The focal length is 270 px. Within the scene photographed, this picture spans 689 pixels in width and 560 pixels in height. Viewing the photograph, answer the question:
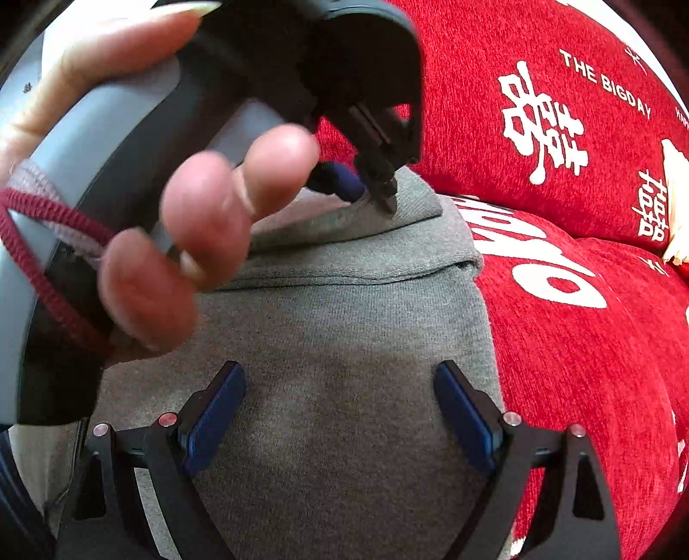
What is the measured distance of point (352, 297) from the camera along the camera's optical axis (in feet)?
0.499

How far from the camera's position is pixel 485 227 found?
25.6cm

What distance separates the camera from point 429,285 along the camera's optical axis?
0.156m

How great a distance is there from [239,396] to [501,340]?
0.138 metres

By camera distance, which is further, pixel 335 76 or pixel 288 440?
pixel 288 440

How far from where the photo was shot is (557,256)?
212 millimetres

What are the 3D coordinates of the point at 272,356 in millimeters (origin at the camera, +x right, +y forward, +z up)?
(-31, 123, -30)

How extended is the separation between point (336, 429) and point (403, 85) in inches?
5.12

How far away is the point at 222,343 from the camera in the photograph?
12.9 centimetres

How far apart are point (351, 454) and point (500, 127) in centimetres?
39.0

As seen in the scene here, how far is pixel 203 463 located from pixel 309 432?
4.5 centimetres

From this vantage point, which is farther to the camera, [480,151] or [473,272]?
[480,151]

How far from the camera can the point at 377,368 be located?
0.116 metres

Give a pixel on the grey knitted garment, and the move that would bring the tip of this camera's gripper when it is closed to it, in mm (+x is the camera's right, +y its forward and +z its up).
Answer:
[344,344], offset (2, -2, 12)

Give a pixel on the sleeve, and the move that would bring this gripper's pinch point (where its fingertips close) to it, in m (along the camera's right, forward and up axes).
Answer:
(344, 215), offset (0.003, 0.036, 0.087)

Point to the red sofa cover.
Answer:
[581,344]

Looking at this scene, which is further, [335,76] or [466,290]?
[466,290]

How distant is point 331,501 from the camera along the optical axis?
0.243 ft

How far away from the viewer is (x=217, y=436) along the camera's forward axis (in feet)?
0.245

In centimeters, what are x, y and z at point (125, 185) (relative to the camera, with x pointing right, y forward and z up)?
(-3.8, 3.3, 2.0)
